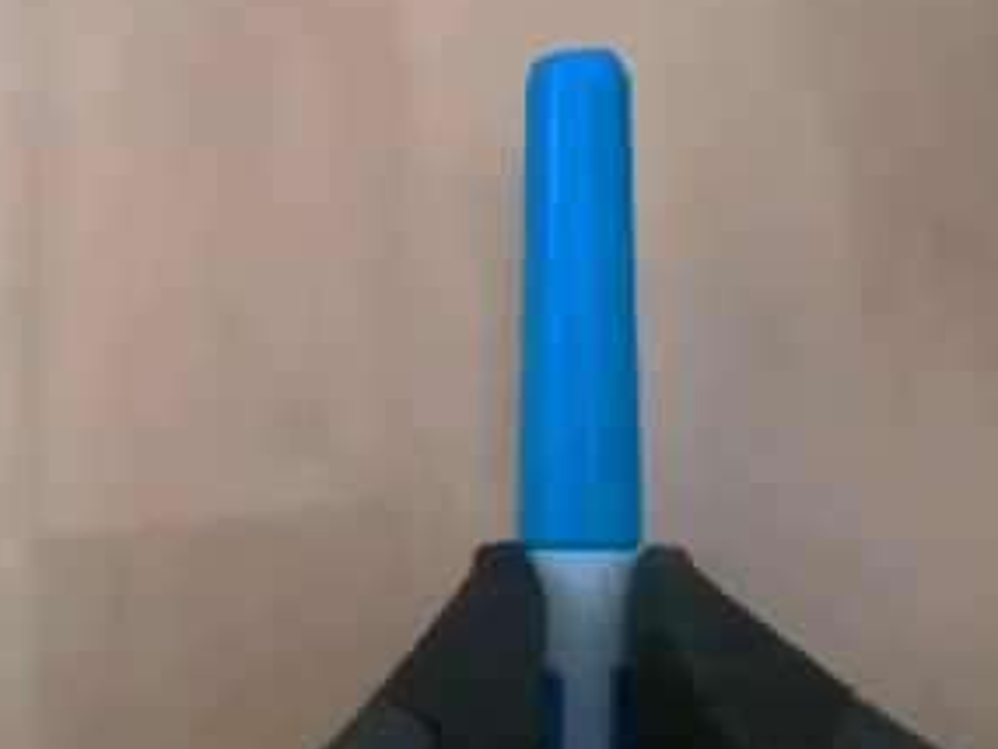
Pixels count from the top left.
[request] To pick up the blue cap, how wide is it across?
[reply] The blue cap: about 1.1cm.
